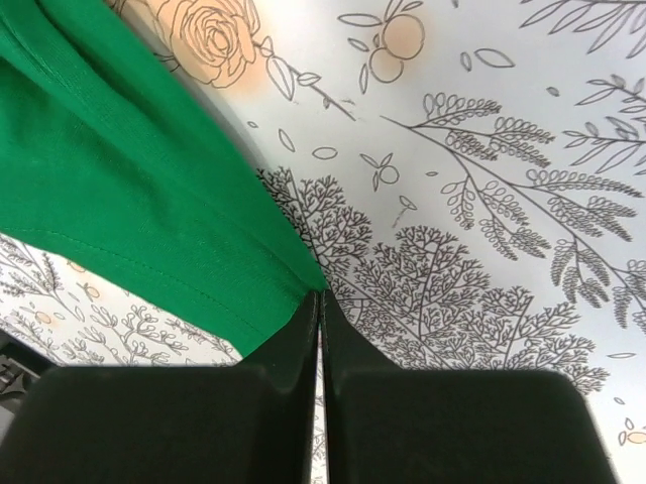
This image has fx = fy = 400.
hey which is further back, the surface at <220, 102> or the surface at <187, 319>

The surface at <187, 319>

How far does the surface at <105, 173> lie from the point of view of this shot?

5.6 in

From where this photo was taken, how far away is the surface at <12, 265>?

7.8 in

